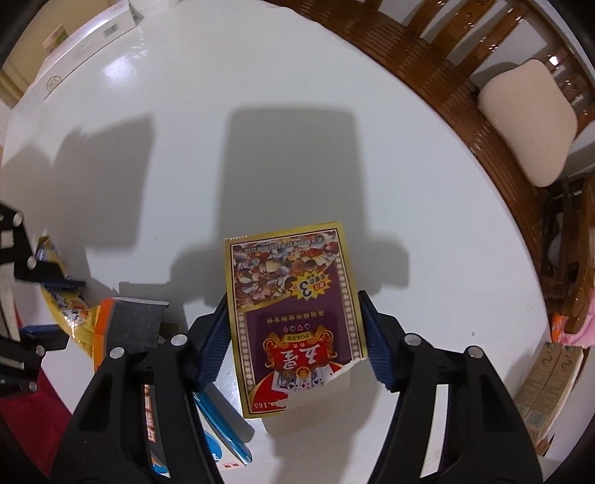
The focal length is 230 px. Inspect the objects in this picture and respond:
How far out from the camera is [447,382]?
59 mm

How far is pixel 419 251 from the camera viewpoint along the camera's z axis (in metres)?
0.140

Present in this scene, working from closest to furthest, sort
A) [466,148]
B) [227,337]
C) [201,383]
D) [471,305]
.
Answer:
[201,383] → [227,337] → [471,305] → [466,148]

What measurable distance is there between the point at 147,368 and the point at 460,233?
0.693 ft

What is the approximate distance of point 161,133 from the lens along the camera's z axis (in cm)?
12.7

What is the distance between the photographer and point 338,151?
0.143 m

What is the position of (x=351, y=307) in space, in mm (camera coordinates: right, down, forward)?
(24, 31, 98)

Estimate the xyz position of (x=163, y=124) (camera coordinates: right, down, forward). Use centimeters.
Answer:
(-9.6, -8.3, 12.8)

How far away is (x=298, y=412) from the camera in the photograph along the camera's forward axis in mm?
113

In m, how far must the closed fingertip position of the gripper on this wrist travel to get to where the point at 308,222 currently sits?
0.047

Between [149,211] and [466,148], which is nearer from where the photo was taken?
[149,211]

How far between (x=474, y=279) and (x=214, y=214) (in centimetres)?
20.1

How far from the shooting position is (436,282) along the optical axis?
0.139 metres

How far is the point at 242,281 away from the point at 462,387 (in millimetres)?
104

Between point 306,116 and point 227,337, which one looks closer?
point 227,337

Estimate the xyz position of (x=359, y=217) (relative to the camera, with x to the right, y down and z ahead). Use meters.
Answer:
(0.038, -0.014, 0.138)

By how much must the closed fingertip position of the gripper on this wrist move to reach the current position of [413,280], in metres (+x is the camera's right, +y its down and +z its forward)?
(0.076, -0.010, 0.008)

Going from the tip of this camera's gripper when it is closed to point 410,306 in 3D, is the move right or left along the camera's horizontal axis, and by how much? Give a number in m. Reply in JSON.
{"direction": "right", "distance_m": 0.074}

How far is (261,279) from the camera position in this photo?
104 millimetres

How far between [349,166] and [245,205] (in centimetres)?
7.1

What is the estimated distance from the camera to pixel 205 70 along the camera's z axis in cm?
13.9

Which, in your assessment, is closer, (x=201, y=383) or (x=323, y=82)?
(x=201, y=383)

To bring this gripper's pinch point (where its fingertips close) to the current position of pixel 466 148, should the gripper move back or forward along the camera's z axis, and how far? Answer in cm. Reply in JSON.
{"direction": "forward", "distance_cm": 3.9}

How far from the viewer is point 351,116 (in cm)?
14.9

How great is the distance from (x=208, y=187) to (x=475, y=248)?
0.209 meters

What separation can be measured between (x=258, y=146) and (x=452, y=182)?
0.156 meters

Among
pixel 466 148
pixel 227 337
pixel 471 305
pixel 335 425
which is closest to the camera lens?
pixel 227 337
